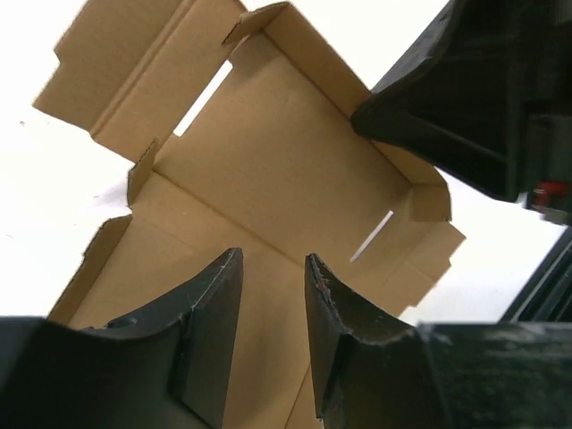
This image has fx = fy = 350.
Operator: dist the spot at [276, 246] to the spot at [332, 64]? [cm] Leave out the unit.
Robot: 9.5
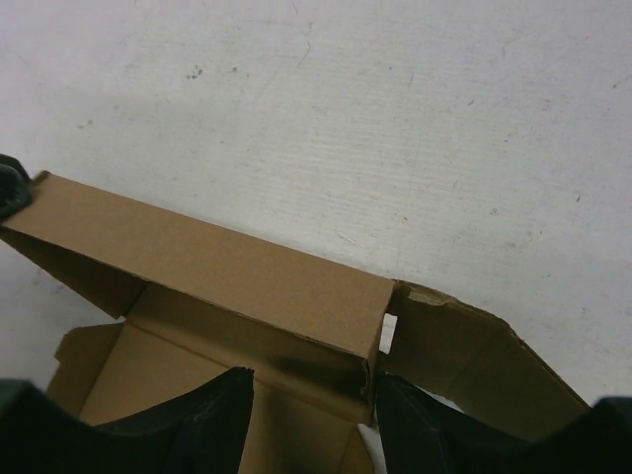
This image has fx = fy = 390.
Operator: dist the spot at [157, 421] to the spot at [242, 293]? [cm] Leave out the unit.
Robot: 3.4
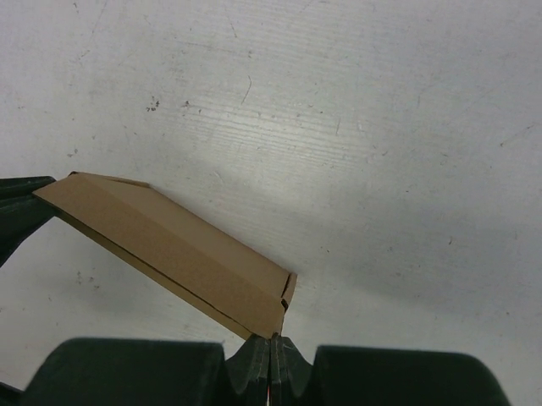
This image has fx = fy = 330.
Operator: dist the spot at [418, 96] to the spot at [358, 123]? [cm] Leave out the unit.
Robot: 4.0
